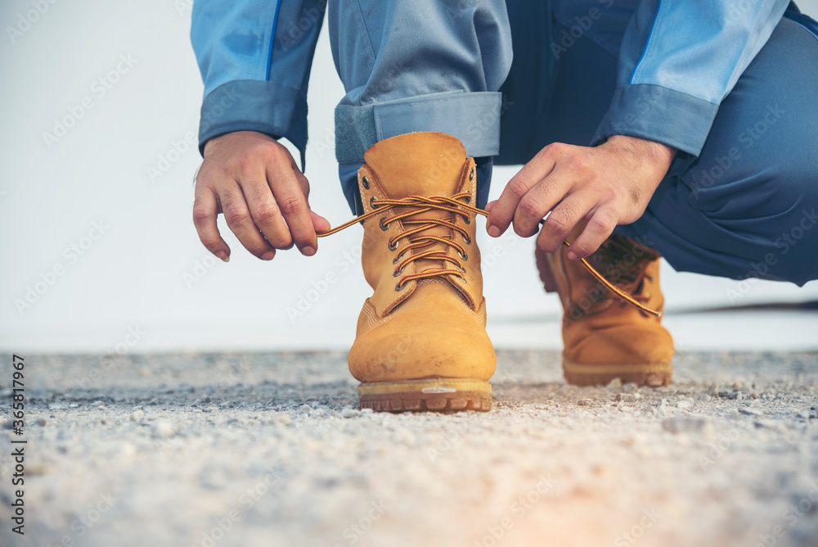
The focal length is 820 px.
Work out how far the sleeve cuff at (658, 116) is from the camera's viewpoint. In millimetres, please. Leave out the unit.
663

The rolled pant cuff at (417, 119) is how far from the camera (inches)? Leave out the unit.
25.7

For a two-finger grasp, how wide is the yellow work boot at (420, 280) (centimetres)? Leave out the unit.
9.1

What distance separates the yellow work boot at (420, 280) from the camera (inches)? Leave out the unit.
25.6

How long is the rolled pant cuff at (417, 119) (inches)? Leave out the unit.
5.3

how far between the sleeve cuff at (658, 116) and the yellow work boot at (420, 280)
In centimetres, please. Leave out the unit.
23.4

